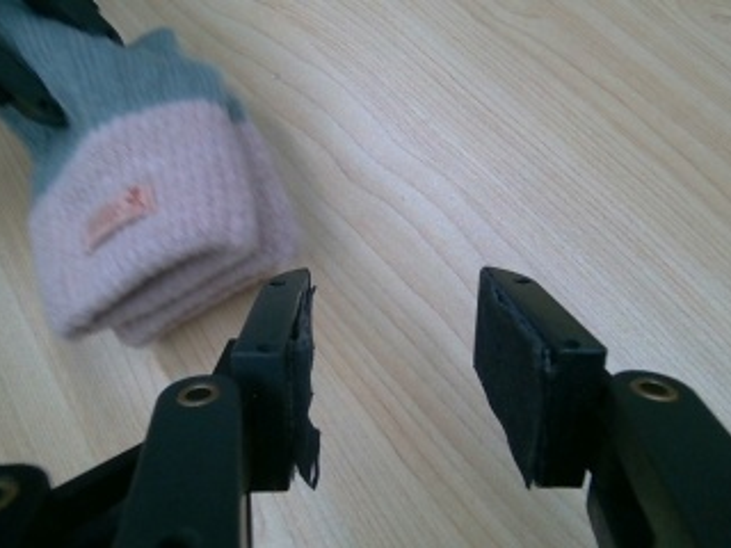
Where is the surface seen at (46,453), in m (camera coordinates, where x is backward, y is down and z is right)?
(-0.181, 0.067, -0.119)

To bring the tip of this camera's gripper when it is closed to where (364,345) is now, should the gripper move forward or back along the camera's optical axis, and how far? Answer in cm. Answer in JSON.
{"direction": "forward", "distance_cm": 7.8}

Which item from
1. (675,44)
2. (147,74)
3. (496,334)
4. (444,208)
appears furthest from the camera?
(675,44)

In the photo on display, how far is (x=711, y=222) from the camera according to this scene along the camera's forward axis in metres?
0.202

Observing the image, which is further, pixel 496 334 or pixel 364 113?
pixel 364 113

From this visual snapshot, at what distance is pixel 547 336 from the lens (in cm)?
7.4

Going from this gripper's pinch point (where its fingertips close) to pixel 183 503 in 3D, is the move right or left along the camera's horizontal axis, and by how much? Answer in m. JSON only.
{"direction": "left", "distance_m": 0.025}

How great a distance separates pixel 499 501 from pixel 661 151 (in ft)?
0.523

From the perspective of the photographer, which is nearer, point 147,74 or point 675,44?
point 147,74

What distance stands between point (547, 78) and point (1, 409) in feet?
0.888

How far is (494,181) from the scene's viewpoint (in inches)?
8.40

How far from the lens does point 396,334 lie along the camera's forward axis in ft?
0.628

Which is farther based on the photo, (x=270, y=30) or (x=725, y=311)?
(x=270, y=30)

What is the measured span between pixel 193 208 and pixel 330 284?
6.4cm

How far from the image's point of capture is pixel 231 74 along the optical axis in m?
0.243

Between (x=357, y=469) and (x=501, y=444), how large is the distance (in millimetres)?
51

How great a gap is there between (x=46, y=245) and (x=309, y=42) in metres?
0.157

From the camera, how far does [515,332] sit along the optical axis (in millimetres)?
82

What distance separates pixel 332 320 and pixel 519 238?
3.26 inches

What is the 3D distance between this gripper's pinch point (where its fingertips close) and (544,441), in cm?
4.7

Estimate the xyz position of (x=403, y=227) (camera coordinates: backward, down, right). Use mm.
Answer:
(-208, -19, 16)

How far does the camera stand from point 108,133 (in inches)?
6.52

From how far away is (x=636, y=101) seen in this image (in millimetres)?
224

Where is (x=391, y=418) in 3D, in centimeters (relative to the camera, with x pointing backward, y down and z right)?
(-18.0, 5.3, 0.9)

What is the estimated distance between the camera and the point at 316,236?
0.682 feet

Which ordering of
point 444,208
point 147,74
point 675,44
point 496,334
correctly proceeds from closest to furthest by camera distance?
point 496,334 < point 147,74 < point 444,208 < point 675,44

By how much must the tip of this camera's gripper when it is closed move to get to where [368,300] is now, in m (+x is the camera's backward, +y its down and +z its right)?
(-0.084, 0.004, -0.005)
